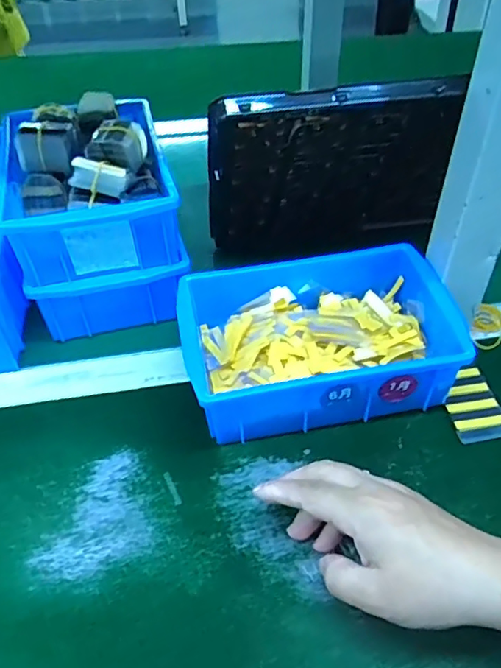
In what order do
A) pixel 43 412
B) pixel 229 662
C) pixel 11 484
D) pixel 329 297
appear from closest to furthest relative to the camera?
pixel 229 662 → pixel 11 484 → pixel 43 412 → pixel 329 297

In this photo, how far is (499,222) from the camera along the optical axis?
0.402 m

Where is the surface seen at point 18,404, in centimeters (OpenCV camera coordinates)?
(-18.1, 5.6, 44.3)

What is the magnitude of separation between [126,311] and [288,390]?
0.188 metres

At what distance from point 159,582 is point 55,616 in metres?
0.062

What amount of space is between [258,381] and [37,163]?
266 millimetres

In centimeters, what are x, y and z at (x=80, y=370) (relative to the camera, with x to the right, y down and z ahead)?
(-14.0, 3.1, 46.9)

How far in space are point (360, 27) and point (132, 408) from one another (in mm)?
1124

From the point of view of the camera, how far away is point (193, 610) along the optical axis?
32.4 cm

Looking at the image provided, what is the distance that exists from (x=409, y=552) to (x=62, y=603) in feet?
0.685

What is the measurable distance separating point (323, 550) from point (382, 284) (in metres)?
0.238

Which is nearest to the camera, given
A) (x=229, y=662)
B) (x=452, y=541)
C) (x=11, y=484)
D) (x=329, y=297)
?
(x=452, y=541)

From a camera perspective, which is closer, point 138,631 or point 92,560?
point 138,631

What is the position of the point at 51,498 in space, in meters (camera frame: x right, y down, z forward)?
(-0.137, 0.114, 0.383)

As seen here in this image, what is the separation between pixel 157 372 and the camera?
466mm

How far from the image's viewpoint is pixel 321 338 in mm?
445

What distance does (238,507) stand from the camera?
1.225 feet

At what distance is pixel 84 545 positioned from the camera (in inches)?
14.09

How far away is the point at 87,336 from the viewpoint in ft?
1.640

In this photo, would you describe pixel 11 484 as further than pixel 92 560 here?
Yes

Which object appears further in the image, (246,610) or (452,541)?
(246,610)

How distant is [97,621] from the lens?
321 mm

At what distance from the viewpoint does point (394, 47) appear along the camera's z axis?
46.23 inches
